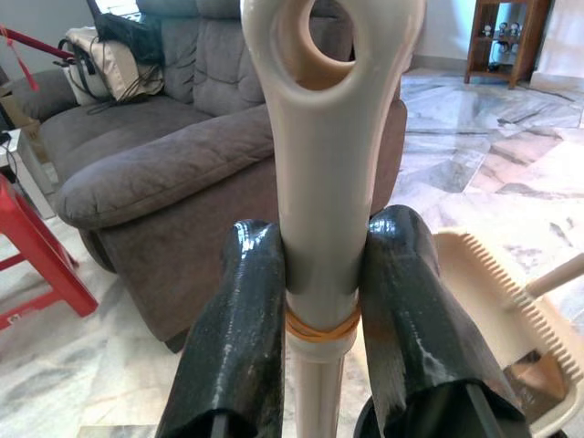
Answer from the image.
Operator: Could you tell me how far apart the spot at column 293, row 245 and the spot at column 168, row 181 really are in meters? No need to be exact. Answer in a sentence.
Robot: I'd say 0.70m.
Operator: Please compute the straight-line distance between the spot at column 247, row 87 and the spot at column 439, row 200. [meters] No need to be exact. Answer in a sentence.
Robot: They're about 0.81m apart.
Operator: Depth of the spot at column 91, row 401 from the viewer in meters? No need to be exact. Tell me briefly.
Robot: Roughly 0.91m from the viewpoint.
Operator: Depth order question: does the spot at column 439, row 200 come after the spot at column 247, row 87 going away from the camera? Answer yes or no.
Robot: yes
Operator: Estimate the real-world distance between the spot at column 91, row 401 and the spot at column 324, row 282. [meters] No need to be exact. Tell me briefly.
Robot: 1.06m or so.
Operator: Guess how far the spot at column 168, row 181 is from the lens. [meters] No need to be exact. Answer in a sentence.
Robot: It's about 0.73m away.
